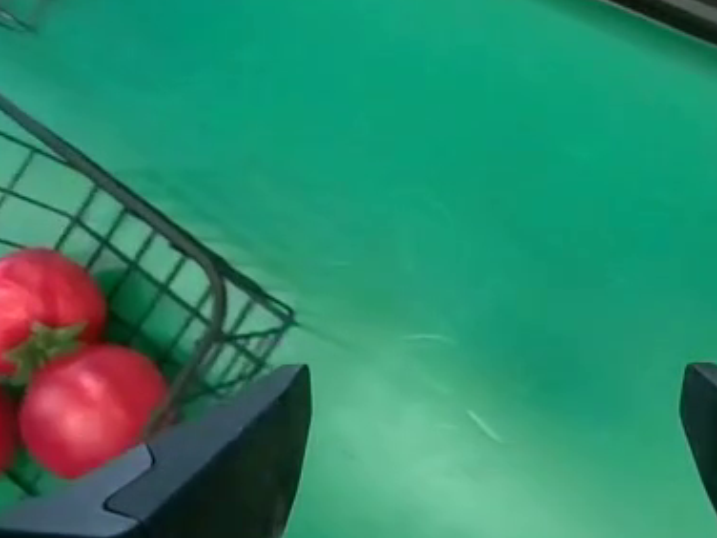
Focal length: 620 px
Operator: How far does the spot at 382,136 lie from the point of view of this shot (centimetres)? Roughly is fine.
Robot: 36 centimeters
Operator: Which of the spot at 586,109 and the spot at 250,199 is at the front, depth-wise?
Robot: The spot at 586,109
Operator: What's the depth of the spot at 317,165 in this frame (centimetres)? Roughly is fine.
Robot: 37 centimeters
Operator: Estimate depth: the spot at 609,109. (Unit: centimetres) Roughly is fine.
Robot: 32 centimeters
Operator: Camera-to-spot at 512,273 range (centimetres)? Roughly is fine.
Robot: 32 centimeters
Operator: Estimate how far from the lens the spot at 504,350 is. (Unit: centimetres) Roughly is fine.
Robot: 31 centimeters
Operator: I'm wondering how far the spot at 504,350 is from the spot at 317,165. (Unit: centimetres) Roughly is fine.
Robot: 15 centimeters
